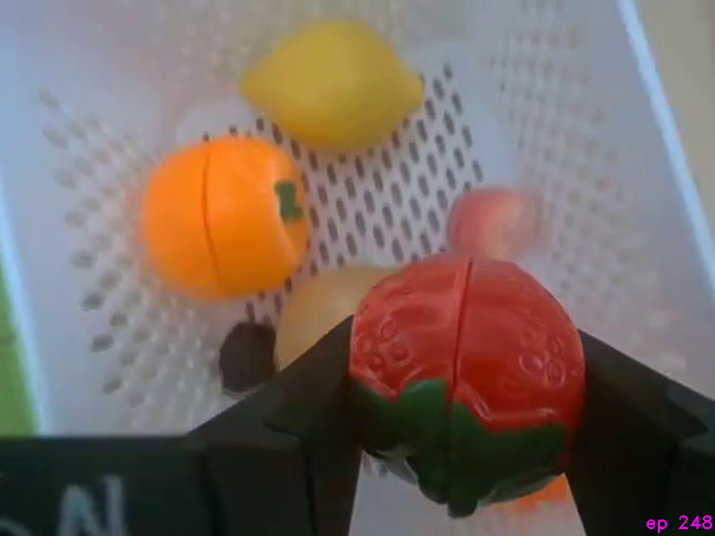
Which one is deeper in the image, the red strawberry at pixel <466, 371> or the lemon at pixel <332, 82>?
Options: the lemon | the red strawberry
the lemon

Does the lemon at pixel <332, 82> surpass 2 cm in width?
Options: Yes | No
Yes

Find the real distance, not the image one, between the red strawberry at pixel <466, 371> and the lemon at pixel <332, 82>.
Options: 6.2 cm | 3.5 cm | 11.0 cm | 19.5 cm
11.0 cm

